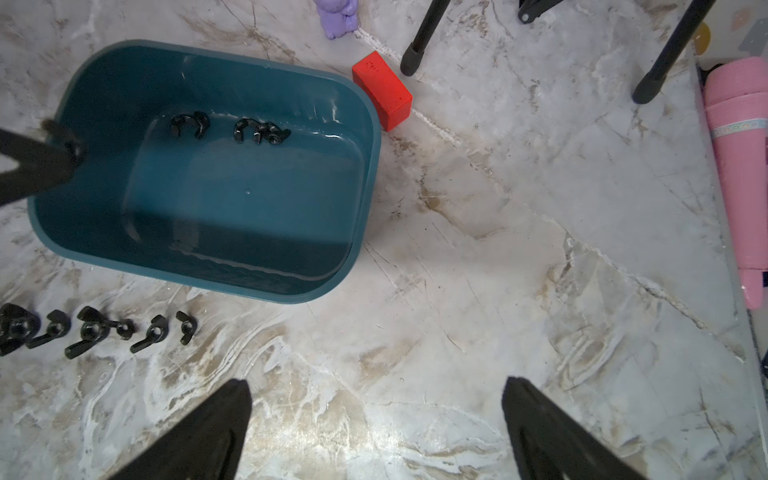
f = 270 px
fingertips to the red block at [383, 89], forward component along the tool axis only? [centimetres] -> 21
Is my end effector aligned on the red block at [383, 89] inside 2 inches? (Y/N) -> N
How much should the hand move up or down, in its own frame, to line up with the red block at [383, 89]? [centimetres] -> up 9
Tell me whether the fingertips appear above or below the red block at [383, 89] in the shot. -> below
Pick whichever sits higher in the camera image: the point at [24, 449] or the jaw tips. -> the jaw tips
